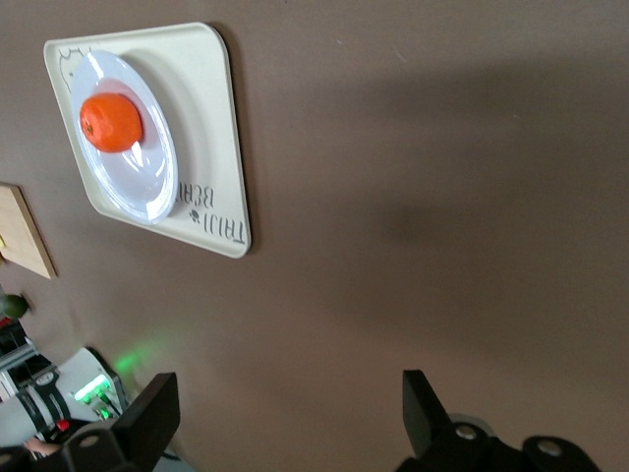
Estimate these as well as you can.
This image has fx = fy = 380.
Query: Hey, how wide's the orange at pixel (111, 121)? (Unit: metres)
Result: 0.069 m
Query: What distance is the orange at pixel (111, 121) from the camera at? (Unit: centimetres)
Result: 45.8 cm
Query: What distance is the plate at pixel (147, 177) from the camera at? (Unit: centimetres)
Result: 54.4 cm
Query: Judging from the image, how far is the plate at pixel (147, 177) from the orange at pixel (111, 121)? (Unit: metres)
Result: 0.102 m
